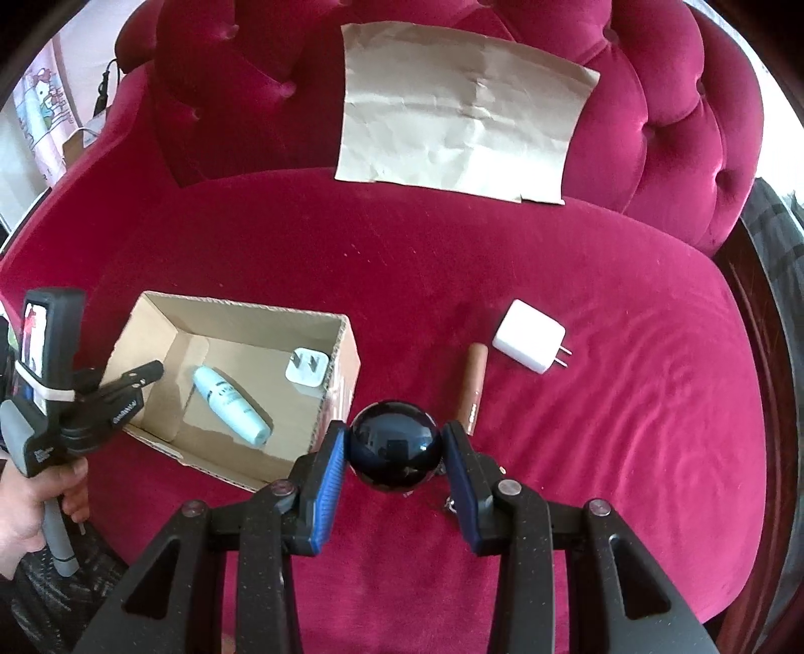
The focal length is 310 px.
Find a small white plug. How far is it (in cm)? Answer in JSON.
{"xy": [306, 374], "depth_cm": 21.2}
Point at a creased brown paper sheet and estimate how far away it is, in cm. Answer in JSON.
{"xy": [461, 116], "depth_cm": 30.5}
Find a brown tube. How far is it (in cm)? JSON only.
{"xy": [472, 386], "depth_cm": 22.7}
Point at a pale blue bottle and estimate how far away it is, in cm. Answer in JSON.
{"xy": [231, 405], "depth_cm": 20.9}
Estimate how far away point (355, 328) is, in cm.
26.6
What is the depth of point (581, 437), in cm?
21.6
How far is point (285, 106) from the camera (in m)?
0.326
